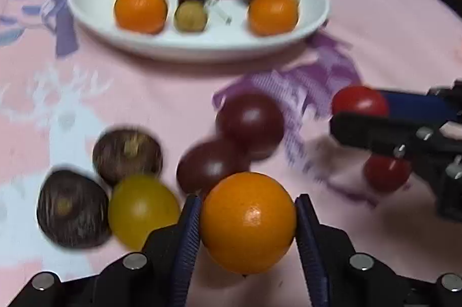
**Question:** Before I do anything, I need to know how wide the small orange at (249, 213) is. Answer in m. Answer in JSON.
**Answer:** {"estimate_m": 0.037}

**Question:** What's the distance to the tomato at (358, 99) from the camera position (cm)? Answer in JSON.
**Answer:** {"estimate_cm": 15.0}

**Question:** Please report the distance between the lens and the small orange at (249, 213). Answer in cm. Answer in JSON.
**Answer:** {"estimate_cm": 10.0}

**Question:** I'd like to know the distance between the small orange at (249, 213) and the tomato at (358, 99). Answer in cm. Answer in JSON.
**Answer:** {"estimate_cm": 8.6}

